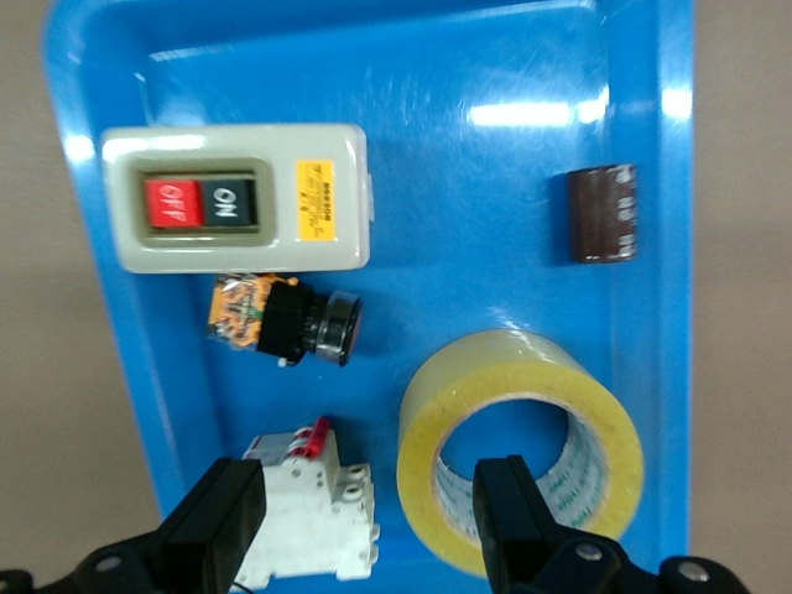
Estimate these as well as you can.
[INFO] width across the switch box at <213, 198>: 55mm
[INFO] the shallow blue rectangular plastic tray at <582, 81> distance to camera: 221mm
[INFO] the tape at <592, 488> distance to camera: 229mm
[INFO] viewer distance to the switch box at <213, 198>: 182mm
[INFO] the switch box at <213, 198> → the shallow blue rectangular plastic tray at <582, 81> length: 172mm
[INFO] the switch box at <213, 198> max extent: 101mm
